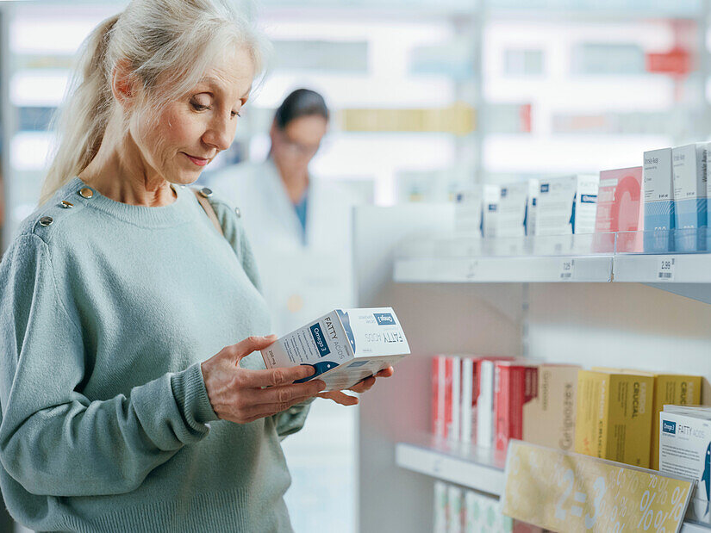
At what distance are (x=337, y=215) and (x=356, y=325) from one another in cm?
319

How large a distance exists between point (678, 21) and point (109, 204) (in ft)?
14.9

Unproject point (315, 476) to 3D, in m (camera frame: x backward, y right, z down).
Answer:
(-4.46, -0.21, 1.10)

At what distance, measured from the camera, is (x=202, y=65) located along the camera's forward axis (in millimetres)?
1460

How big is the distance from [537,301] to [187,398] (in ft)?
4.23

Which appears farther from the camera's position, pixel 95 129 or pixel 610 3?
pixel 610 3

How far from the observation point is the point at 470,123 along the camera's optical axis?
4.87 meters

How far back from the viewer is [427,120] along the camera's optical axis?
16.0ft

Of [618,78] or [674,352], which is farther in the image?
[618,78]

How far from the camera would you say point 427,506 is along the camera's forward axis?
244 centimetres

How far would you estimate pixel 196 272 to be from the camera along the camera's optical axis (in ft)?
5.28

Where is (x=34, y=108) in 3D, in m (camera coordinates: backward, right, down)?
(-4.53, -1.70, -0.84)

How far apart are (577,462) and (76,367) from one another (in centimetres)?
99

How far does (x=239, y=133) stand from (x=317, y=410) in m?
1.56

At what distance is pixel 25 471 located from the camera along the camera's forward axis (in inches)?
55.7

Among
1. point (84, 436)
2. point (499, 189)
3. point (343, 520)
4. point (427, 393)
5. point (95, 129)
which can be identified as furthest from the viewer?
point (343, 520)

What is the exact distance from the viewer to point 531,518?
1803 mm

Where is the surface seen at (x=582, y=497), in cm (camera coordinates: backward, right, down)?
(-169, 45, 46)

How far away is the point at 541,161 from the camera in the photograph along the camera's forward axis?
16.8ft

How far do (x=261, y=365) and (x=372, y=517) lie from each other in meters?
0.89

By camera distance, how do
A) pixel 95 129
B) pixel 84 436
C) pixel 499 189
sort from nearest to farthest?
pixel 84 436, pixel 95 129, pixel 499 189

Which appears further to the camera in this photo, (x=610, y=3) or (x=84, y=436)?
(x=610, y=3)

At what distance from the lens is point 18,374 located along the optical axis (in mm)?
1368
